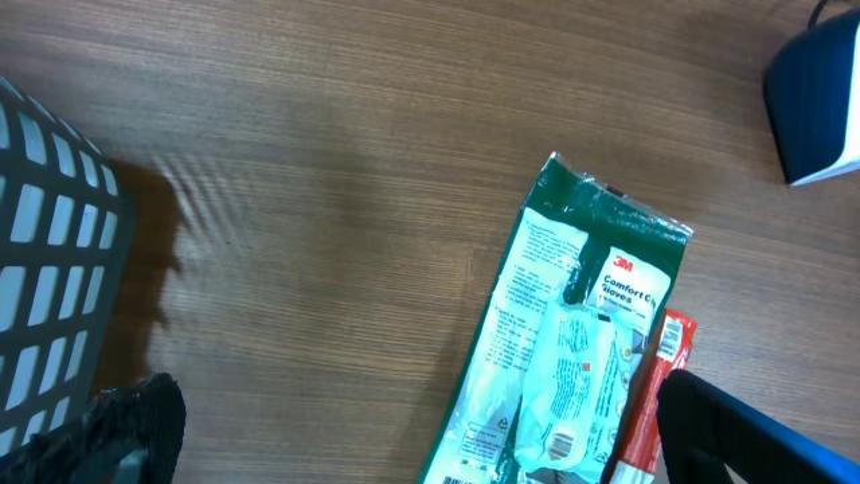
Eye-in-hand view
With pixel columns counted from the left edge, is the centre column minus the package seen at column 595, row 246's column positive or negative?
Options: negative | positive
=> negative
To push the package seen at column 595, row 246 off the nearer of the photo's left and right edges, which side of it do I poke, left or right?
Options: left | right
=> left
